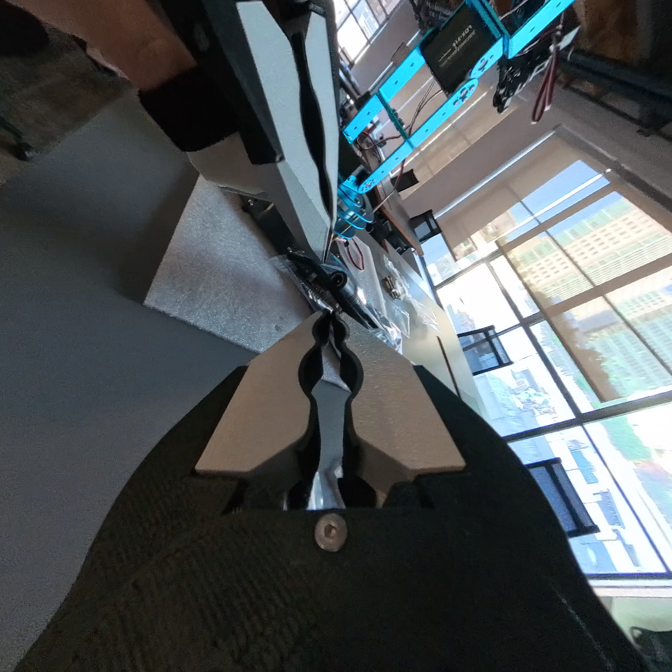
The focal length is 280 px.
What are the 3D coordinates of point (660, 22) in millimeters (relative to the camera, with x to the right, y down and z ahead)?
(2735, -2634, 2372)

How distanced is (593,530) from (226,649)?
2.601 metres

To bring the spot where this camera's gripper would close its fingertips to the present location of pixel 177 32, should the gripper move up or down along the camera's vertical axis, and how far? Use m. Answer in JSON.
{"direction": "up", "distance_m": 0.073}

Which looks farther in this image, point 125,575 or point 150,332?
point 150,332

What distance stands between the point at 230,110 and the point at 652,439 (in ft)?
12.273

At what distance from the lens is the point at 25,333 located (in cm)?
11.6

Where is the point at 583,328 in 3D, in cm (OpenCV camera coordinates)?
(268.4, -8.2, 306.0)

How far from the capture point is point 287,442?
0.070 metres

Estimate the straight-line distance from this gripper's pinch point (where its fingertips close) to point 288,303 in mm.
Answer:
109

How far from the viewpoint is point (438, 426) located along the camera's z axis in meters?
0.074

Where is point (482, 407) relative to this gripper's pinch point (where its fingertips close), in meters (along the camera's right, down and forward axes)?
(0.334, 0.175, 0.486)

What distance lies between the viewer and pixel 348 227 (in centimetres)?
30.5

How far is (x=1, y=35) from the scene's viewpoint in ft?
2.726

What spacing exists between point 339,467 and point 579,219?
4759 mm

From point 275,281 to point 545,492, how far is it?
2441mm

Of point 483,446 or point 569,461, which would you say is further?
point 569,461

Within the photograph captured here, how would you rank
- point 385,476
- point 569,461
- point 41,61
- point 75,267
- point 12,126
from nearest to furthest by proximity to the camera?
1. point 385,476
2. point 75,267
3. point 12,126
4. point 41,61
5. point 569,461

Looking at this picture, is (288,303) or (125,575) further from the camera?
(288,303)

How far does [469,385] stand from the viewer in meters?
0.636

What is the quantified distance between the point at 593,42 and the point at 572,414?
4160 millimetres

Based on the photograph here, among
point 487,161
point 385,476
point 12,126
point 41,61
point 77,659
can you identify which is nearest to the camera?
point 77,659

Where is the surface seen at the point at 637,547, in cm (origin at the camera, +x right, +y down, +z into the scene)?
(242.1, 169.7, 226.1)

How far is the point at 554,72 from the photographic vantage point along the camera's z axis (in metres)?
0.269

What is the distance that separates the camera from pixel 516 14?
0.233 m

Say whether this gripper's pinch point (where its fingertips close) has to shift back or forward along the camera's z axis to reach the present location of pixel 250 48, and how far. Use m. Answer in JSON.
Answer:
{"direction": "back", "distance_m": 0.065}

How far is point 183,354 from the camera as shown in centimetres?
16.3

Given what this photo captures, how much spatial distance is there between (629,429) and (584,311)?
1252 mm
